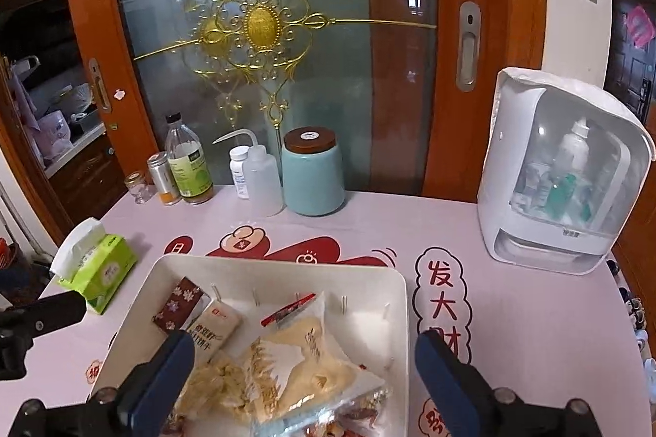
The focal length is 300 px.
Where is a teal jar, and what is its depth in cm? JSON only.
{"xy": [312, 175], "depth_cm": 47.4}
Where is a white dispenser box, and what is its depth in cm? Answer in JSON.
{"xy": [553, 206], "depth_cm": 32.4}
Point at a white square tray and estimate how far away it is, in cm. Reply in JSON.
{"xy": [373, 335], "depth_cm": 35.9}
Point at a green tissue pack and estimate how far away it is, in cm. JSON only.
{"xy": [105, 268], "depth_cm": 41.8}
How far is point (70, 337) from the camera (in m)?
0.382
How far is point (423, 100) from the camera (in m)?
0.457
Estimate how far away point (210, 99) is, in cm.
55.1
